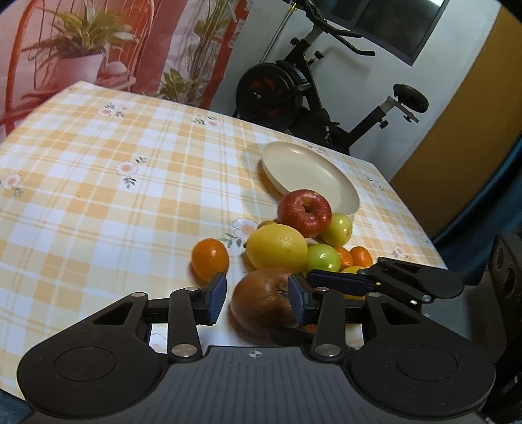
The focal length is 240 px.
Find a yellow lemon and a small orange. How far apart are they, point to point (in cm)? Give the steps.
Yellow lemon: pixel (274, 245), depth ≈ 22.8 cm
Small orange: pixel (211, 259), depth ≈ 21.1 cm
Gap across the image ≈ 5.8 cm
Depth gap = 22.8 − 21.1 = 1.7 cm
Distance = √(gap across the image² + depth gap²) = √(5.8² + 1.7²) = 6.0 cm
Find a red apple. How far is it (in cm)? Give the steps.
Position in the image: (305, 211)
Opposite edges: (282, 198), (328, 225)
Size in the image = √((328 − 282)² + (225 − 198)²) = 53 px
True size ≈ 6.5 cm
Depth = focal length × true size ÷ size in the image = 240 × 6.5 ÷ 53 = 29.4 cm
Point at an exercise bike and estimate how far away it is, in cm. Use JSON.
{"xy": [270, 92], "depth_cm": 133.2}
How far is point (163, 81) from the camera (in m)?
0.713
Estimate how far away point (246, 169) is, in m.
0.389
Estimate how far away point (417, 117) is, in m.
1.135
